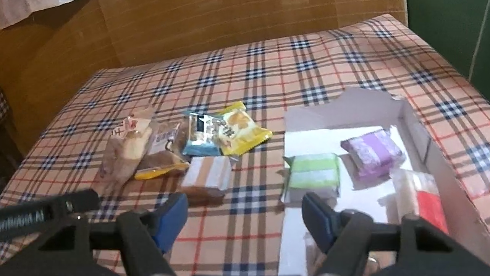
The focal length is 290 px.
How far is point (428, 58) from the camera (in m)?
0.41
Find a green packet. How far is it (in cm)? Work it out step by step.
Location: (314, 173)
Endpoints: (285, 181), (340, 178)
Span in pixels = sqrt((340 - 285)^2 + (181 - 178)^2) = 55 px
True span ≈ 5.2 cm
Distance from the camera = focal length * true span / span in pixels = 290 * 5.2 / 55 = 27.4 cm
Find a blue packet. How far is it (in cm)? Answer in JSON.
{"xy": [198, 139], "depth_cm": 32.8}
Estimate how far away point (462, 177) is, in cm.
23.0
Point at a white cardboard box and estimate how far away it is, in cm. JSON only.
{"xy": [449, 173], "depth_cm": 20.0}
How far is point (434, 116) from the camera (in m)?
0.31
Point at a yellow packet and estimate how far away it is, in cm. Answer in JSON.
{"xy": [238, 130], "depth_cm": 35.1}
